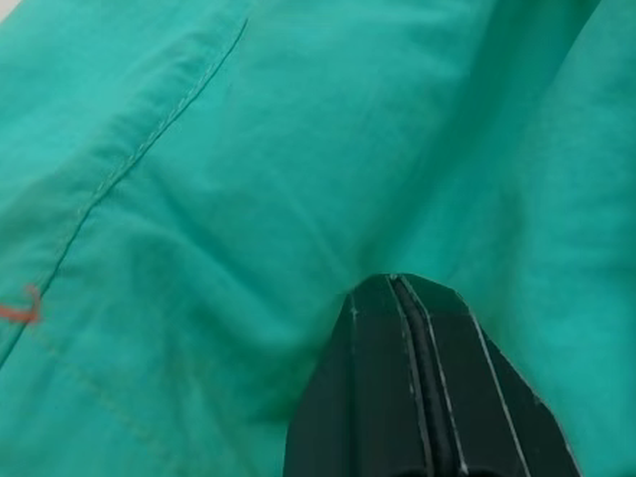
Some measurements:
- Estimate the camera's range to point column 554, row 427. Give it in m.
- ~0.062 m.
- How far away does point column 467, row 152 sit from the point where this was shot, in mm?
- ~101 mm.
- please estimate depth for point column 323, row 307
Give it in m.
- ~0.084 m.
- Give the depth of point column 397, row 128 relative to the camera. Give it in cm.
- ~9.7 cm.
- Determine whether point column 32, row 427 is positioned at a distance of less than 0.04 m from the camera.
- No.
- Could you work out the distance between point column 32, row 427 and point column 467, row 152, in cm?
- ~7.9 cm.
